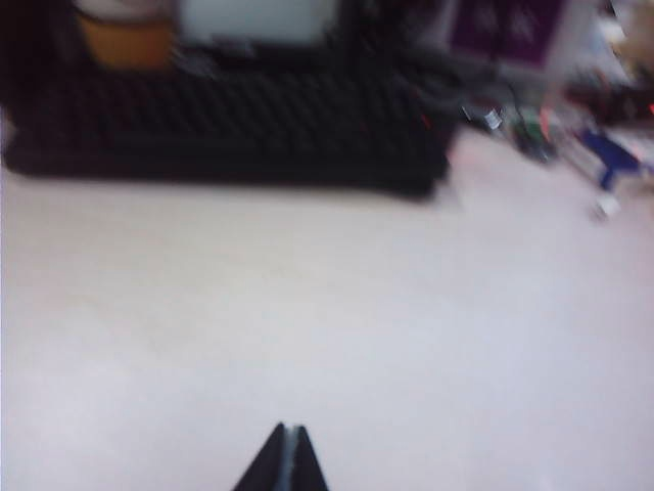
Input: In gripper-forward terms, how far away is the keyboard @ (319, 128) from the tips? (in cm)
Output: 33.4cm
